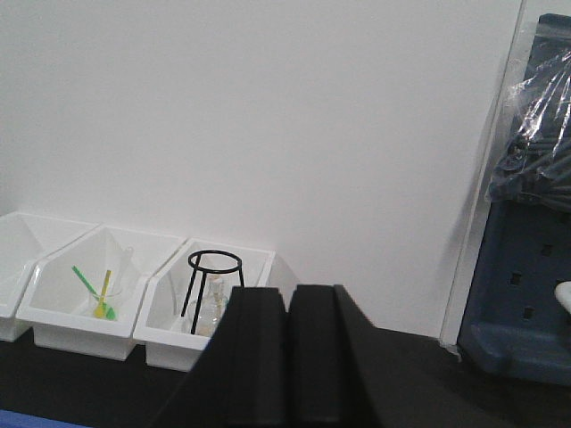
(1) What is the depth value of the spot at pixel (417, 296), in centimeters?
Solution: 78.5
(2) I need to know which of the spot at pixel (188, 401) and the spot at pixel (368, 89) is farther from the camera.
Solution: spot at pixel (368, 89)
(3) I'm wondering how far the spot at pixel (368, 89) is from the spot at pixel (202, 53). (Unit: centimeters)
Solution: 27.4
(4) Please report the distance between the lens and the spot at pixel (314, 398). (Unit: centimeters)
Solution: 7.7
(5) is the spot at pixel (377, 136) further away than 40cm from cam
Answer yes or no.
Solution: Yes.
